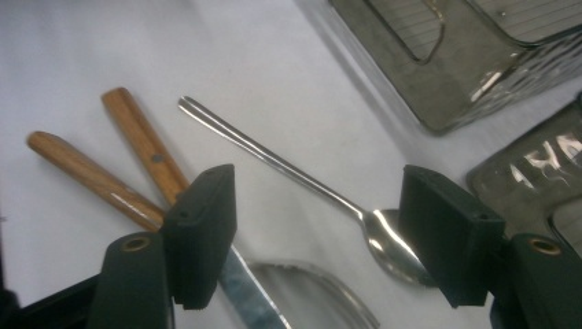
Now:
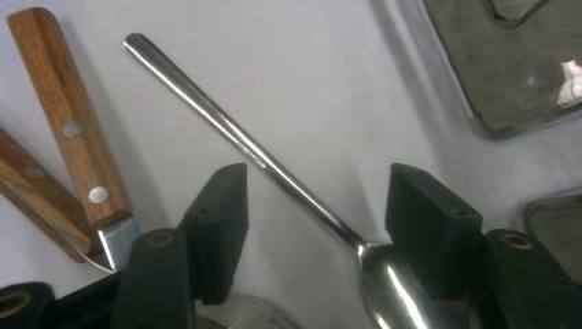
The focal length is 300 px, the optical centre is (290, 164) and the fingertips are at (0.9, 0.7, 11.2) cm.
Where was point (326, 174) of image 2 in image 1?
[330, 172]
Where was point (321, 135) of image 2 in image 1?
[321, 147]
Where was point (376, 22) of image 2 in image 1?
[344, 72]
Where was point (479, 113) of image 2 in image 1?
[423, 120]
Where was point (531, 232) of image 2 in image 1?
[474, 190]
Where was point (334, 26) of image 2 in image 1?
[317, 78]
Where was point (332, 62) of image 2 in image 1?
[320, 100]
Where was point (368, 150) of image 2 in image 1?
[355, 153]
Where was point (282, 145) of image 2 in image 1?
[296, 157]
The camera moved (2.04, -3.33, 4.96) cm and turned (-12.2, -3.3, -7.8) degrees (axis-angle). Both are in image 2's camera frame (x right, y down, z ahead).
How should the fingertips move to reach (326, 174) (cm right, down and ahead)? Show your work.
Same point in image 1: (330, 172)
Lens distortion: small
Without the rotation = (330, 172) rotated by (12.2, 3.3, 7.8) degrees = (351, 114)
Disparity in y = 114 - 174 = -60 px
Pixels from centre = 114 - 164 = -50 px
Depth = (focal length * move down - pixels from centre * move ahead) / disparity = (300 * (-3.33) - (-50) * 4.96) / (-60) = (-999 - (-248)) / (-60) = -751 / (-60) = 12.5 cm
Right of the camera = (x - centre x) * depth / focal length = (326 - 290) * 12.5 / 300 = 1.5 cm
Down from the camera = (y - centre y) * depth / focal length = (174 - 164) * 12.5 / 300 = 0.4 cm
From the fingertips = (right, down, depth) - fingertips = (1.5, 0.4, 12.5) - (0.9, 0.7, 11.2) = (0.6, -0.3, 1.3) cm
Between the fingers? maybe
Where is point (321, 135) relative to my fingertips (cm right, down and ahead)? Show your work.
Same point in image 1: (321, 147)
Lens distortion: small
Without the rotation = (321, 147) rotated by (12.2, 3.3, 7.8) degrees = (347, 87)
Disparity in y = 87 - 135 = -48 px
Pixels from centre = 87 - 164 = -77 px
Depth = (focal length * move down - pixels from centre * move ahead) / disparity = (300 * (-3.33) - (-77) * 4.96) / (-48) = (-999 - (-381.92)) / (-48) = -617.08 / (-48) = 12.9 cm
Right of the camera = (x - centre x) * depth / focal length = (321 - 290) * 12.9 / 300 = 1.3 cm
Down from the camera = (y - centre y) * depth / focal length = (135 - 164) * 12.9 / 300 = -1.2 cm
From the fingertips = (right, down, depth) - fingertips = (1.3, -1.2, 12.9) - (0.9, 0.7, 11.2) = (0.4, -1.9, 1.7) cm
Between the fingers? no
